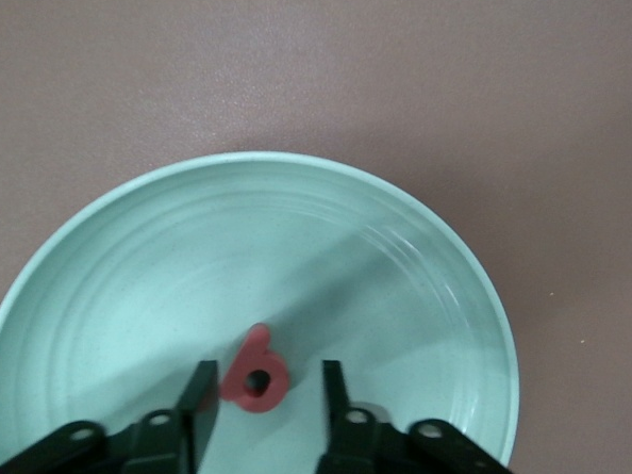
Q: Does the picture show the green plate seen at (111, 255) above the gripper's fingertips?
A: Yes.
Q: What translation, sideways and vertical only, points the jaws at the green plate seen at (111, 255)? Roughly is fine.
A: Left: 2 in and up: 2 in.
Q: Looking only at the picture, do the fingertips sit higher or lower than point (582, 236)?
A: Lower.
